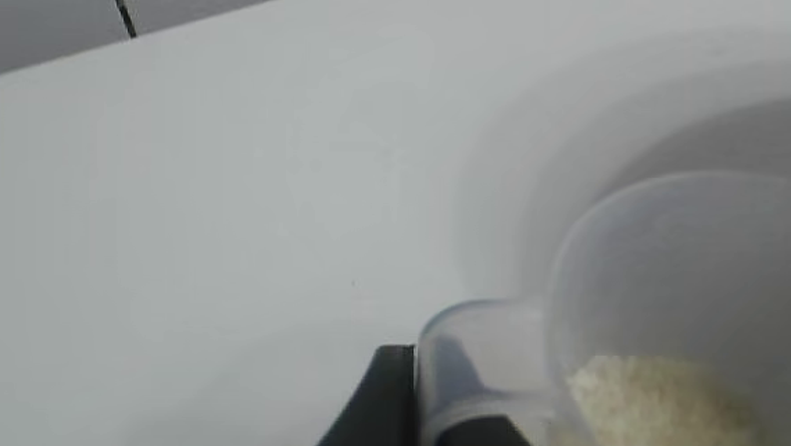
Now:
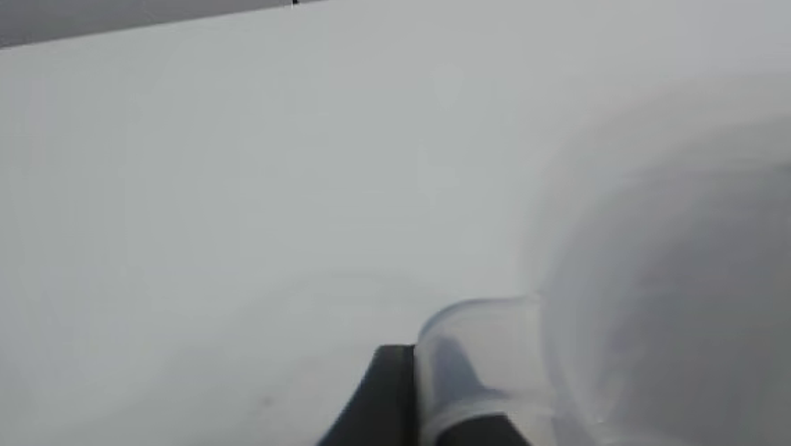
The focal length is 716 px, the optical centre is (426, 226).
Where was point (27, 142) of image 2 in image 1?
out of view
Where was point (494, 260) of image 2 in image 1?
[428, 280]
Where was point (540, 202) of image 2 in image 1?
[459, 211]
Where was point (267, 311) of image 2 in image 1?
[184, 387]
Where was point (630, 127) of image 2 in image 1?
[528, 122]
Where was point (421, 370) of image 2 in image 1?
on the gripper
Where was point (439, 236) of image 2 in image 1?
[362, 266]
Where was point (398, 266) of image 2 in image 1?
[325, 306]
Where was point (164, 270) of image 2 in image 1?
[43, 364]
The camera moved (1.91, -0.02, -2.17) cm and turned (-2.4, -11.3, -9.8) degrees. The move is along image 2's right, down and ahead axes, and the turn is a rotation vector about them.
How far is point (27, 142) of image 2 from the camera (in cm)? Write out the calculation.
In image 1: out of view, so can't triangulate
Depth ≈ 31.5 cm
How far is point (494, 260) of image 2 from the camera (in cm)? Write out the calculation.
In image 1: (428, 280)
Lens distortion: small
Without the rotation = (428, 280) rotated by (2.4, 11.3, 9.8) degrees = (563, 262)
Parallax in x = 563 − 494 = 69 px
Pixels from centre = 563 − 426 = 137 px
Depth = (focal length × move right − pixels from centre × move ahead) / parallax = (716 × 1.91 − 137 × (-2.17)) / 69 = (1367.56 − (-297.29)) / 69 = 1664.85 / 69 = 24.1 cm
